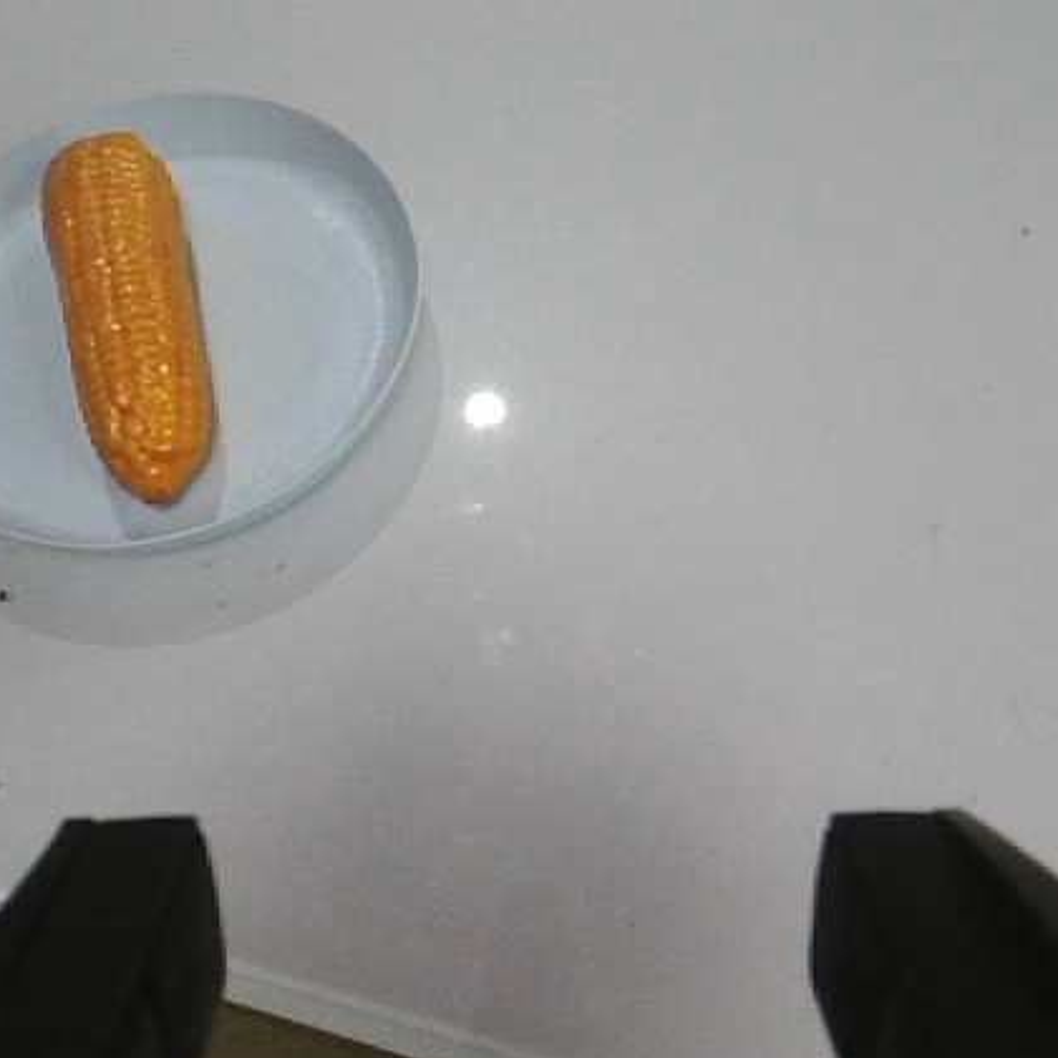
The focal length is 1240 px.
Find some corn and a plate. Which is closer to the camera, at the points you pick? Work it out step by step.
Corn: at (109, 202), depth ≈ 39.9 cm
Plate: at (295, 220), depth ≈ 44.7 cm
Comparison: 39.9 < 44.7
Answer: corn
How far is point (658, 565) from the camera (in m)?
0.38
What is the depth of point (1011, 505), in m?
0.37
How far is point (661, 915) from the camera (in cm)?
33.3
